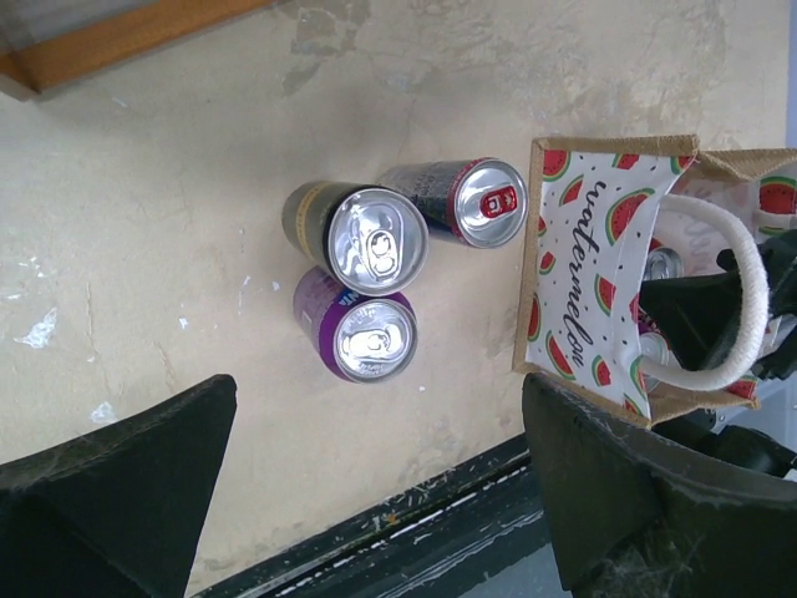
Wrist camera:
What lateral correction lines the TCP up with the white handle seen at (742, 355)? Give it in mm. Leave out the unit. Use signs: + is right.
183
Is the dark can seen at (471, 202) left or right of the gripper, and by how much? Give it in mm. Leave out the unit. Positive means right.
47
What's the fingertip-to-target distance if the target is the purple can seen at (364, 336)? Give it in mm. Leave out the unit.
141
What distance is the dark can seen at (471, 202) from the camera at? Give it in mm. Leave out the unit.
276
